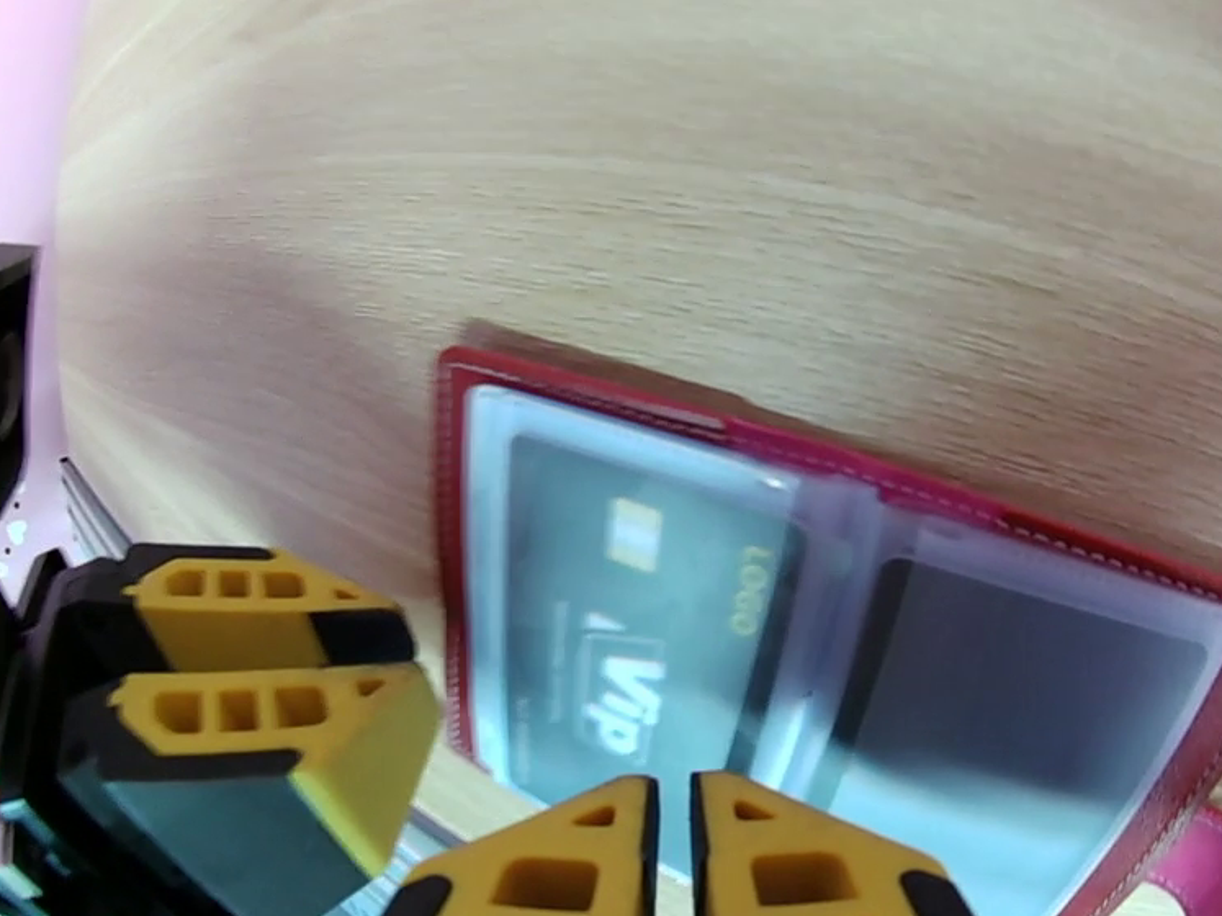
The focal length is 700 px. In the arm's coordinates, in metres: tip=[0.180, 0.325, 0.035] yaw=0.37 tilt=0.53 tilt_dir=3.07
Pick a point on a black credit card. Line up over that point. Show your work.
Black credit card: pixel (650, 588)
Where the gripper would land: (750, 712)
Offset right in the picture ≈ -0.019 m
Offset up in the picture ≈ 0.019 m
Picture right, in the arm's axes = (cos(yaw), sin(yaw)) = (cos(0.37), sin(0.37)) = (0.932, 0.362)
Picture up, in the arm's axes = (-sin(yaw), cos(yaw)) = (-0.362, 0.932)
Move = offset right × picture right + offset up × picture up = -0.019 × (0.932, 0.362) + 0.019 × (-0.362, 0.932) = (-0.025, 0.011) m
Goal = tip + move = (0.180, 0.325) + (-0.025, 0.011) = (0.155, 0.336) m
Length of the move = √((-0.025)² + 0.011²) = 0.027 m
Already lined up (within 0.02 m)? 0.027 ≥ 0.02, so no
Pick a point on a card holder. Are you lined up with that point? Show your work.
Card holder: pixel (1013, 692)
Where the gripper would land: (750, 712)
Offset right in the picture ≈ 0.043 m
Offset up in the picture ≈ 0.013 m
Picture right, in the arm's axes = (cos(yaw), sin(yaw)) = (cos(0.37), sin(0.37)) = (0.932, 0.362)
Picture up, in the arm's axes = (-sin(yaw), cos(yaw)) = (-0.362, 0.932)
Move = offset right × picture right + offset up × picture up = 0.043 × (0.932, 0.362) + 0.013 × (-0.362, 0.932) = (0.035, 0.028) m
Goal = tip + move = (0.180, 0.325) + (0.035, 0.028) = (0.215, 0.353) m
Length of the move = √(0.035² + 0.028²) = 0.045 m
Lined up (within 0.02 m)? 0.045 ≥ 0.02, so no
